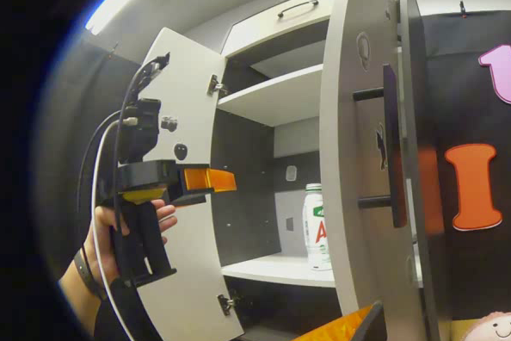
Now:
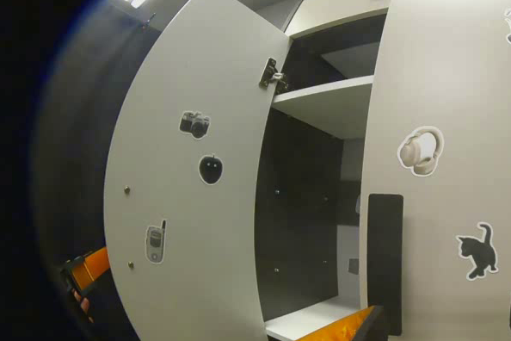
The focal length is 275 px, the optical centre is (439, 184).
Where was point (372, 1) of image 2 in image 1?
[277, 24]
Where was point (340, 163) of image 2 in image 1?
[272, 145]
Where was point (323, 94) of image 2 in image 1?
[247, 95]
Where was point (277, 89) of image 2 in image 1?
[219, 95]
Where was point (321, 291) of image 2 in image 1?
[267, 246]
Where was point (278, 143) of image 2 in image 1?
[223, 134]
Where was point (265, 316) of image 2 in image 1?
[222, 264]
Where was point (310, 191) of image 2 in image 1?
[250, 168]
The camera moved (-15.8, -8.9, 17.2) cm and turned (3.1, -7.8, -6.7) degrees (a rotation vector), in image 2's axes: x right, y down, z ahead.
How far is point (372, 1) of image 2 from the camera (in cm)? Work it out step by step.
In image 1: (277, 24)
Lens distortion: too large to triangulate
Estimated depth: about 37.2 cm
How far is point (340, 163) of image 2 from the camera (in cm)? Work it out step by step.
In image 1: (272, 145)
Lens distortion: too large to triangulate
Estimated depth: about 66.1 cm
